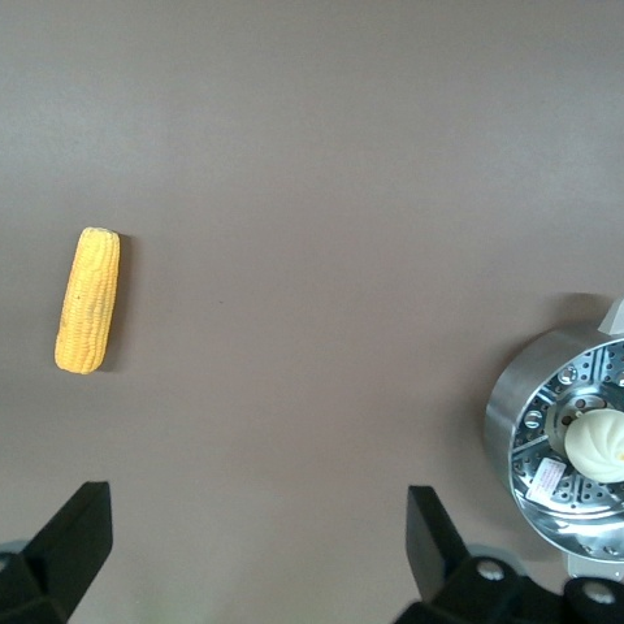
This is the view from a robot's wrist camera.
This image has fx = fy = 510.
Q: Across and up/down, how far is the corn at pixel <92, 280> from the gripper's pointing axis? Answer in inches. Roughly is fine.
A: left: 7 in; up: 2 in
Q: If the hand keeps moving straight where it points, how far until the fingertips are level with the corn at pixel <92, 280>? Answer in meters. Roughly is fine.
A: 0.35 m
